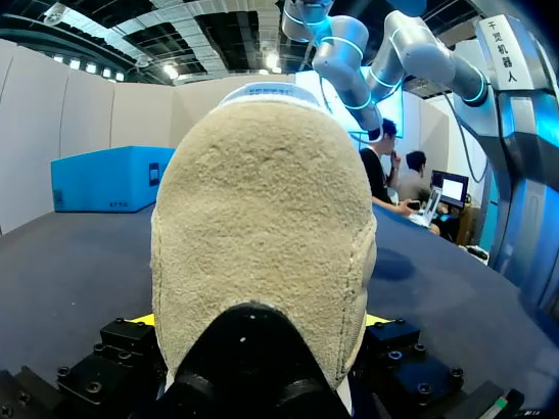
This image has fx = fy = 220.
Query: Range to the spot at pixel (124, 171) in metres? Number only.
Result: 0.35
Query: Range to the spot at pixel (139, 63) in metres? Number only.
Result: 4.07
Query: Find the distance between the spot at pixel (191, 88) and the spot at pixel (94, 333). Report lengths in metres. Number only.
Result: 2.94
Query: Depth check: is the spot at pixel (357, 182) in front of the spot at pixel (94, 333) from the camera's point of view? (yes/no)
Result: Yes
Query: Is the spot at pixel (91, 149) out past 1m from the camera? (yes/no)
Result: Yes
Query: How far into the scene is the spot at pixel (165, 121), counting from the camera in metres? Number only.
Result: 2.37
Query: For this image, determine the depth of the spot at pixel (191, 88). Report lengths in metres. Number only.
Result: 2.30
